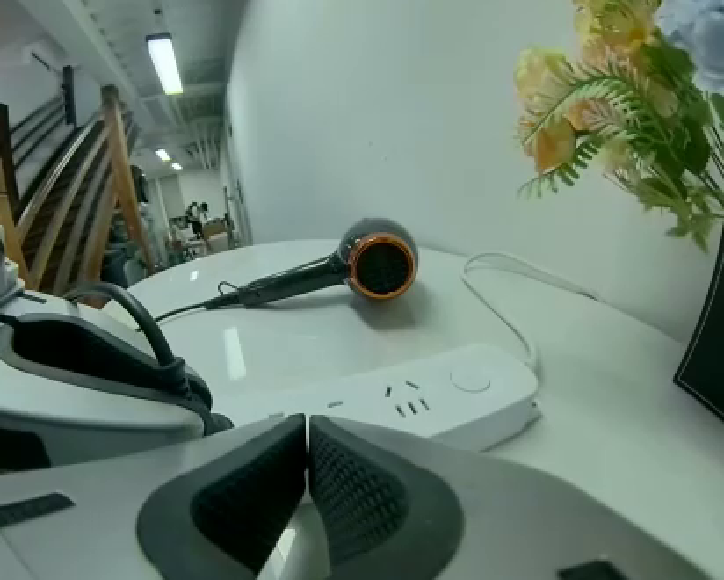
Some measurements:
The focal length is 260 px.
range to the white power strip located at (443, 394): 14.3 centimeters
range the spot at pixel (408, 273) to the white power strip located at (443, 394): 12.0 centimeters
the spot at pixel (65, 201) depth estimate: 114.3 centimeters
